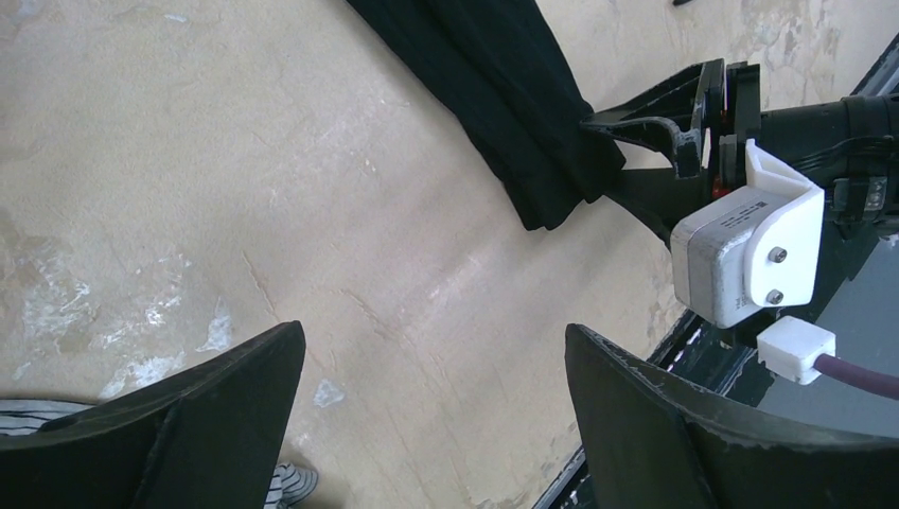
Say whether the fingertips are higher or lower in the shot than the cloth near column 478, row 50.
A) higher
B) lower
B

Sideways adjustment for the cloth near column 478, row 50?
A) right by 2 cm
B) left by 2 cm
A

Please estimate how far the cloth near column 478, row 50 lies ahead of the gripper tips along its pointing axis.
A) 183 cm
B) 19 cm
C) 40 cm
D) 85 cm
B

